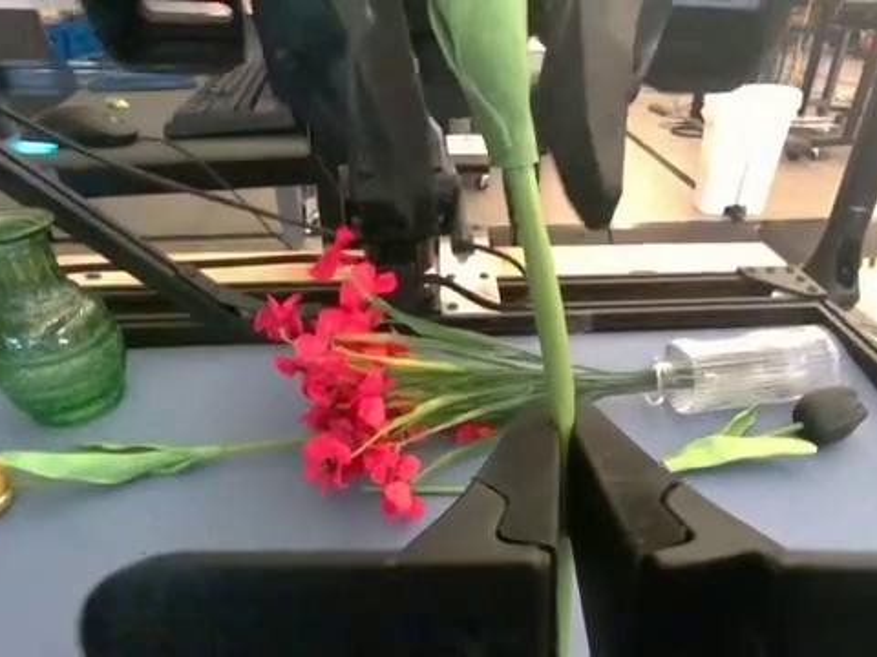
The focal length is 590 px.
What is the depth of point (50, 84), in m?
2.389
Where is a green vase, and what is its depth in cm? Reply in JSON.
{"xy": [52, 338], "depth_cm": 35.9}
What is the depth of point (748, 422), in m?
0.403
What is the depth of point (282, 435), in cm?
38.7
